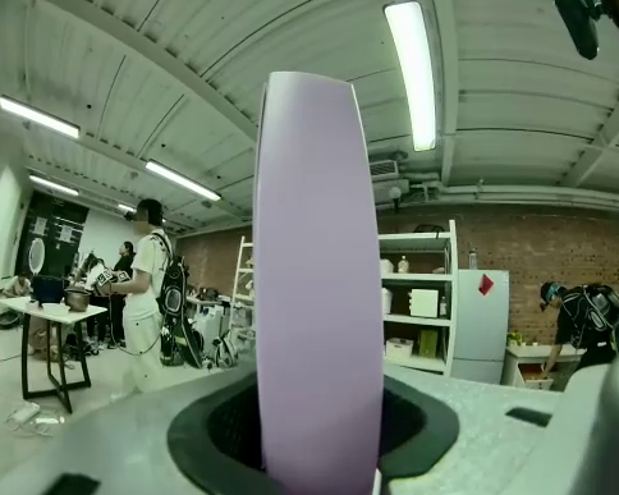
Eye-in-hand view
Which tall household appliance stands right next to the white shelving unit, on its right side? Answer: A refrigerator
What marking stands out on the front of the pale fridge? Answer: It has a red diamond-shaped decoration on it.
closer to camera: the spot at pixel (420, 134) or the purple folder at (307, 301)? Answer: the purple folder at (307, 301)
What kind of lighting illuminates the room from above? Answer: Long, bright ceiling strip lights
